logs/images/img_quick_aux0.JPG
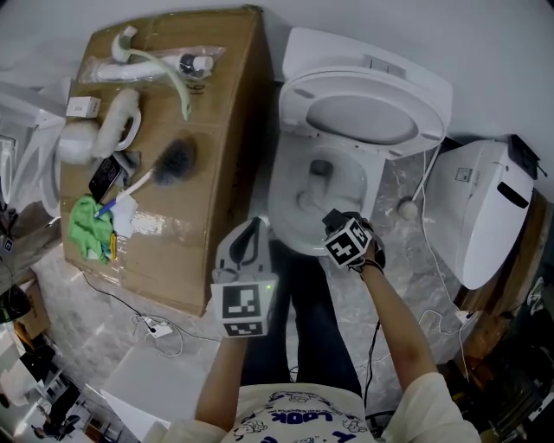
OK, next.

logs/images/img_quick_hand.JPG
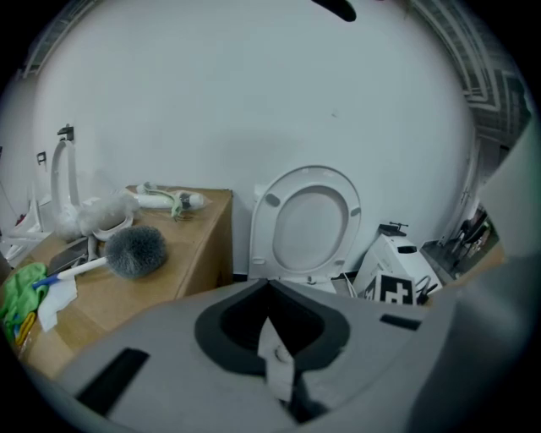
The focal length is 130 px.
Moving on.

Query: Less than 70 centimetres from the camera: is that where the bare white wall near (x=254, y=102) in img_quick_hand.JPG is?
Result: yep
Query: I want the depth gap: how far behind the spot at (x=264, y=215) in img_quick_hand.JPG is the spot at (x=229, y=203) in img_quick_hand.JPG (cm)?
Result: 13.5 centimetres
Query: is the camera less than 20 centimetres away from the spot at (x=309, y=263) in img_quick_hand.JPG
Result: nope
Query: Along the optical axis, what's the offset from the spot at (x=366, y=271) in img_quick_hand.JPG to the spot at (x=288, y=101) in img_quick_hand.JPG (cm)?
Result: -35.6 centimetres
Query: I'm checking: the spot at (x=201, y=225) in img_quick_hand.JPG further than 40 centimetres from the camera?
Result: nope
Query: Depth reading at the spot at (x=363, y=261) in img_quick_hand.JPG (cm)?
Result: 79.6 centimetres
